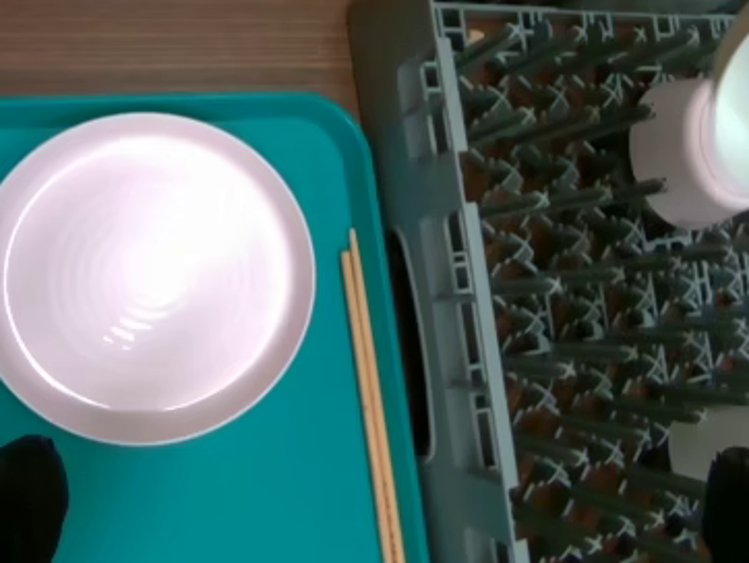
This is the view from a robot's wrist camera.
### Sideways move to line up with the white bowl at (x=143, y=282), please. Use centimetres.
14.1 cm to the left

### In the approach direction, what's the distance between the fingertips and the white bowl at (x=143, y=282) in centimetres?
26.7 cm

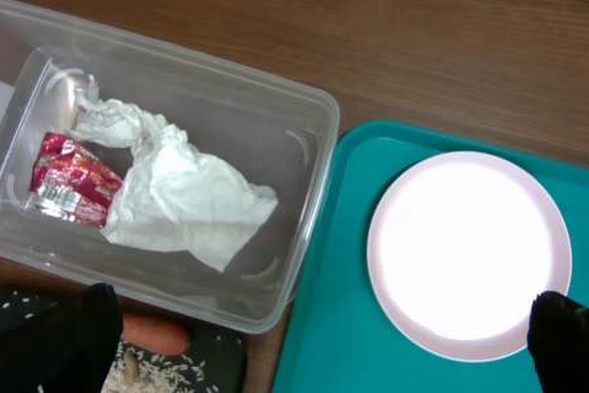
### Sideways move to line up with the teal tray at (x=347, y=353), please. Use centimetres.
1.9 cm to the right

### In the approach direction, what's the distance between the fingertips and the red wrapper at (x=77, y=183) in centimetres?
26.1 cm

